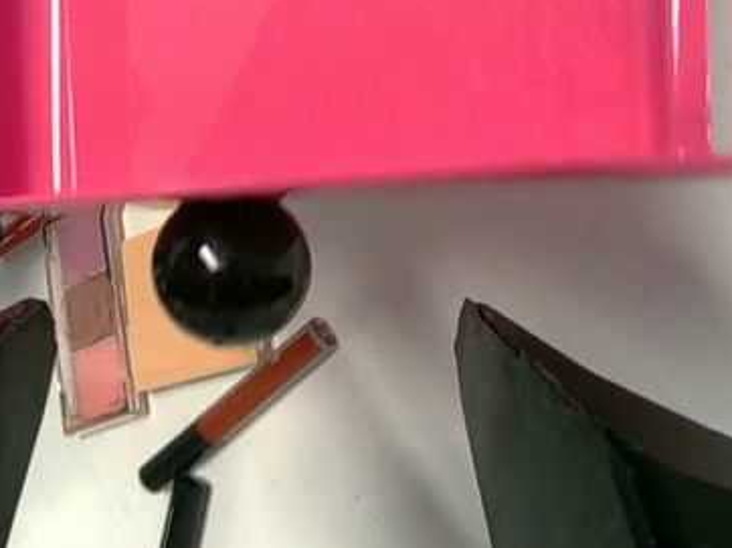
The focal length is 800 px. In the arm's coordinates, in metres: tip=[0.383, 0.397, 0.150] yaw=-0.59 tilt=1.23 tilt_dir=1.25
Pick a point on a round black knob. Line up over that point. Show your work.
Round black knob: pixel (231, 259)
Going straight down, the gripper lands at: (254, 320)
Gap right in the picture ≈ 0.000 m
Gap up in the picture ≈ 0.011 m
Picture right, in the arm's axes = (cos(yaw), sin(yaw)) = (cos(-0.59), sin(-0.59)) = (0.831, -0.556)
Picture up, in the arm's axes = (-sin(yaw), cos(yaw)) = (0.556, 0.831)
Move = gap right · picture right + gap up · picture up = 0.000 · (0.831, -0.556) + 0.011 · (0.556, 0.831) = (0.006, 0.009) m
Target = tip + move = (0.383, 0.397) + (0.006, 0.009) = (0.389, 0.406) m
Distance to move = √(0.006² + 0.009²) = 0.011 m
Lined up before the move (within 0.02 m)? 0.011 < 0.02, so yes
